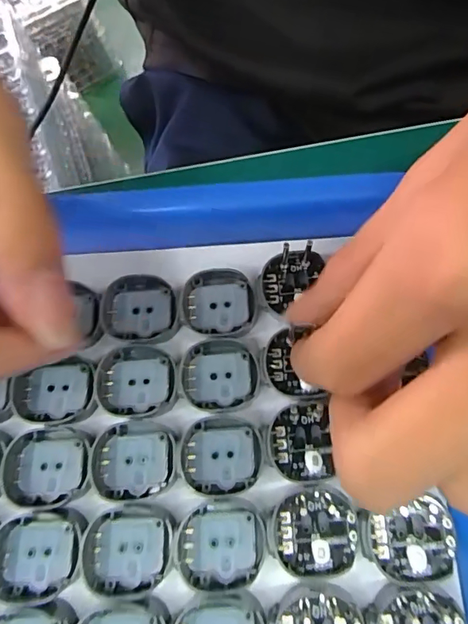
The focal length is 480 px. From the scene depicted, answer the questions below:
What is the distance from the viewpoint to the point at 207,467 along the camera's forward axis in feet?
0.56

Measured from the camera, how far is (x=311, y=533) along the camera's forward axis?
0.524ft

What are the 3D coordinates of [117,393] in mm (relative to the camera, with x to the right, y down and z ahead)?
(-42, 28, 181)

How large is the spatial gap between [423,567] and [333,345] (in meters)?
0.09

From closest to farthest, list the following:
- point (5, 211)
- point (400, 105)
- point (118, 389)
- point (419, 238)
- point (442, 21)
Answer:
point (419, 238)
point (5, 211)
point (118, 389)
point (442, 21)
point (400, 105)

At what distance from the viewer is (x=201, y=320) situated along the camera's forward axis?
0.601 feet

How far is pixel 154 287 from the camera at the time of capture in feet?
0.62

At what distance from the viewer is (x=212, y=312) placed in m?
0.18

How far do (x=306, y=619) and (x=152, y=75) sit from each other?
0.32 metres

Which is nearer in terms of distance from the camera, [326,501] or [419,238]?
[419,238]

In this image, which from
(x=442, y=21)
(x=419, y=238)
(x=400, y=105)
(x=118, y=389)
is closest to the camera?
(x=419, y=238)

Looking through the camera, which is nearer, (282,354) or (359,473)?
(359,473)

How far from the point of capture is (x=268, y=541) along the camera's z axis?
161 mm

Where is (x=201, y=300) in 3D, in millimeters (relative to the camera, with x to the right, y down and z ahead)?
(-12, -5, 185)

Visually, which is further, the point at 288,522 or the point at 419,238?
the point at 288,522

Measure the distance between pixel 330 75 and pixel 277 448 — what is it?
8.90 inches

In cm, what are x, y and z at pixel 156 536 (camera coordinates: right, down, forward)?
(-2.4, 7.2, 16.7)

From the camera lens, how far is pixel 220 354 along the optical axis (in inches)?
7.09

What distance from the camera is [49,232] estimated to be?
132 millimetres

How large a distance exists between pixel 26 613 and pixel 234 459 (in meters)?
0.08

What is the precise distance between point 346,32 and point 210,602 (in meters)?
0.28

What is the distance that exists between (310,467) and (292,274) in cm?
6.7

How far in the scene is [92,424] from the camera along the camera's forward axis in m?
0.19
